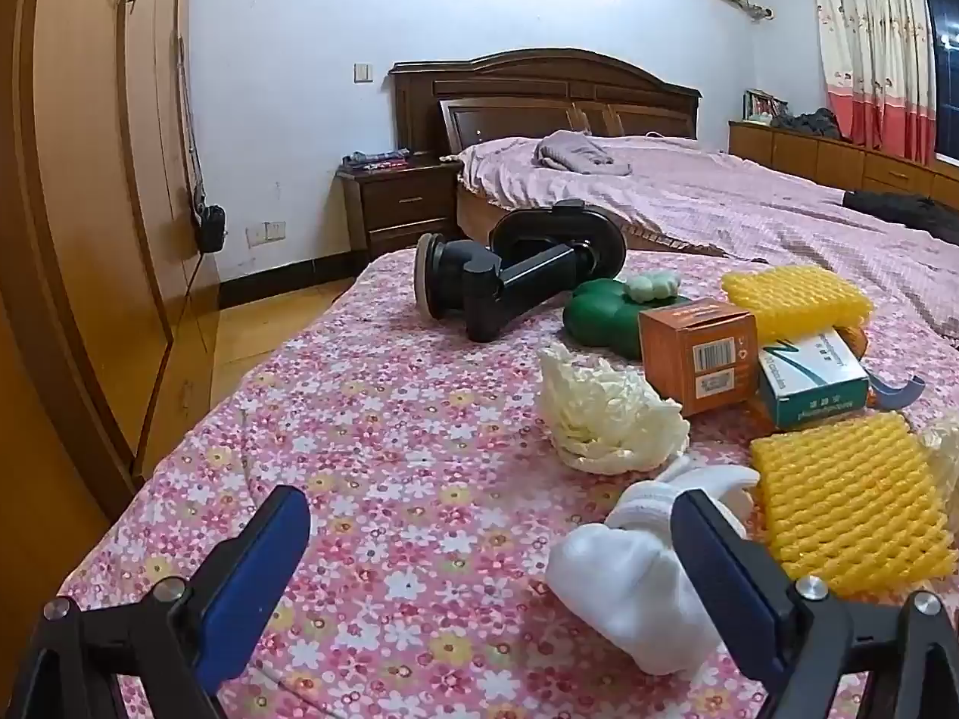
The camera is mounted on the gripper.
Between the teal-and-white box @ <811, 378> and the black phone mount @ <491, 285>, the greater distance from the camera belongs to the black phone mount.
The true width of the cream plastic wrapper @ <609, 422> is 5 cm.
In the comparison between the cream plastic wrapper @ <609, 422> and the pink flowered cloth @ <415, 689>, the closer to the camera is the pink flowered cloth.
